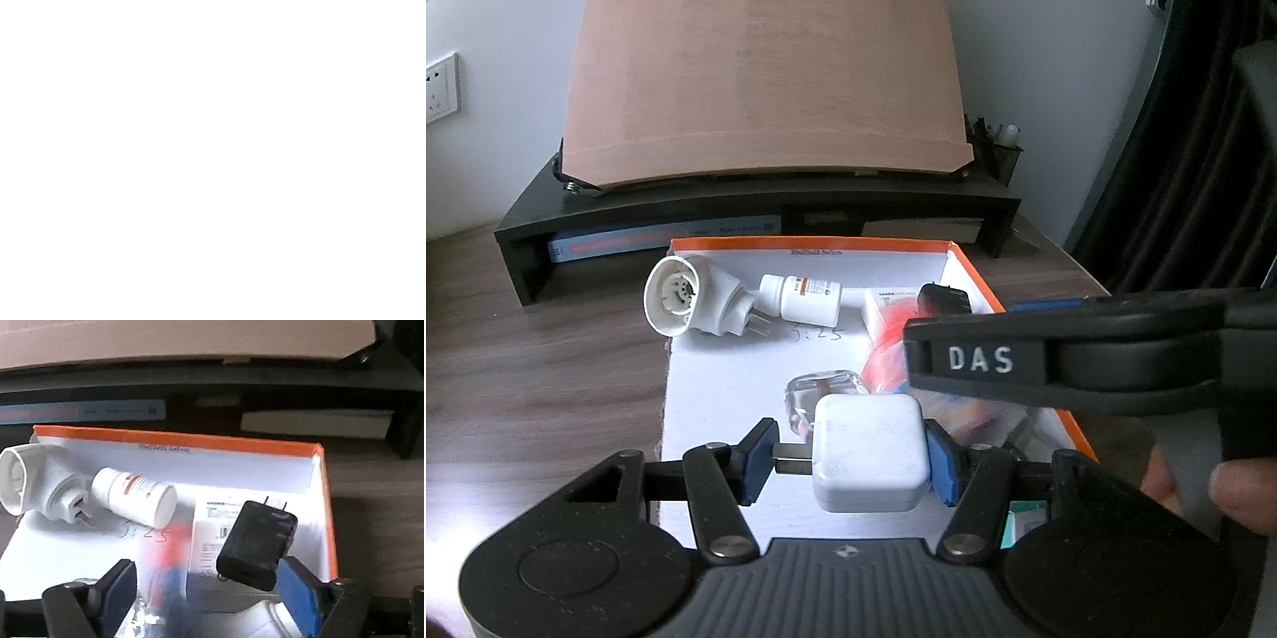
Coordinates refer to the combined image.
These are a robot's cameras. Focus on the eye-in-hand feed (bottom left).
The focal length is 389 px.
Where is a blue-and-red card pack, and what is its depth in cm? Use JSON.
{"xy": [172, 576], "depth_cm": 23.7}
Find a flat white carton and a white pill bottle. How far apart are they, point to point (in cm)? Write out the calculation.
Flat white carton: pixel (208, 535), depth ≈ 23.5 cm
White pill bottle: pixel (133, 496), depth ≈ 25.5 cm
Difference in the image plane ≈ 5.4 cm
Depth difference = 25.5 - 23.5 = 2.0 cm
Distance = sqrt(difference in the image plane^2 + depth difference^2) = sqrt(5.4^2 + 2.0^2) = 5.8 cm
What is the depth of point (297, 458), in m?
0.27
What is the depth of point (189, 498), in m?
0.29
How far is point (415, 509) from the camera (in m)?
0.28
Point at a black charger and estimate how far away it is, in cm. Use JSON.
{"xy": [257, 545], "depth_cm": 20.7}
